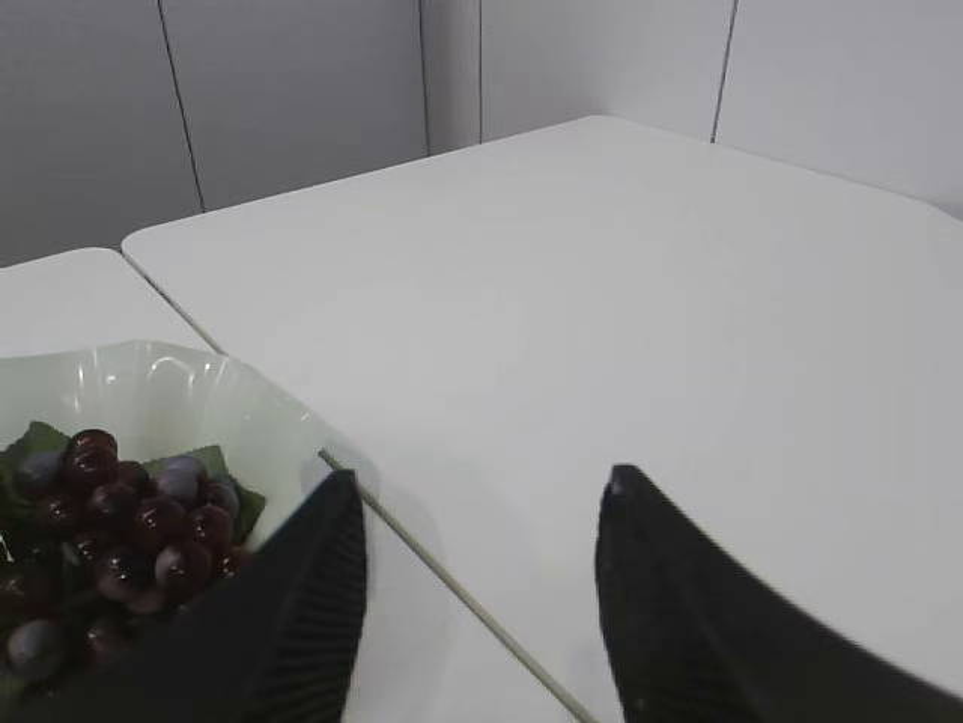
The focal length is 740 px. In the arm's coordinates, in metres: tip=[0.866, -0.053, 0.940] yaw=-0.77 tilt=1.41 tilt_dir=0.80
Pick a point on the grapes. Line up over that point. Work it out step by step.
Grapes: pixel (118, 521)
Spot straight below the gripper: below the picture
Gap right in the picture: about -0.123 m
Gap up in the picture: about 0.104 m
Picture right, in the arm's axes = (cos(yaw), sin(yaw)) = (cos(-0.77), sin(-0.77)) = (0.718, -0.696)
Picture up, in the arm's axes = (-sin(yaw), cos(yaw)) = (0.696, 0.718)
Move = gap right * picture right + gap up * picture up = -0.123 * (0.718, -0.696) + 0.104 * (0.696, 0.718) = (-0.016, 0.160) m
Goal = tip + move = (0.866, -0.053) + (-0.016, 0.160) = (0.850, 0.107) m
Length of the move = sqrt((-0.016)^2 + 0.160^2) = 0.161 m
Lined up before the move (within 0.02 m)? 0.161 >= 0.02, so no
